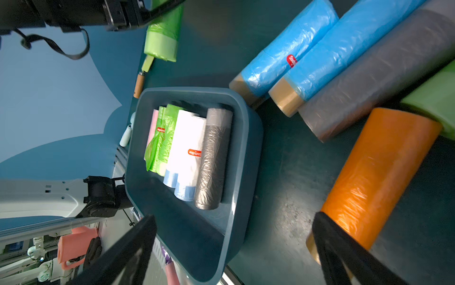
If I poke the dark grey roll near (381,82) on its right side, will it slide toward the centre of the photo?
Answer:
yes
Suppose you list the objects from nearest to farthest relative to the camera. Is the dark grey roll near (381,82) listed earlier than the green roll near (152,149)?
Answer:
yes
Scanning the photo from its right edge to its left, does the centre come before or after the dark grey roll near (381,82)?
Answer:
after
Would the orange roll near (398,135) have to shift left in the image to move horizontally toward the green roll near (152,149)?
Answer:
yes
For someone behind the camera facing the same way, is the orange roll near (398,135) on their right-hand side?
Answer:
yes
If a loop walks image rows from top to bottom, which of the green roll near (152,149) or the dark grey roll near (381,82) does it hit first?
Answer:
the dark grey roll
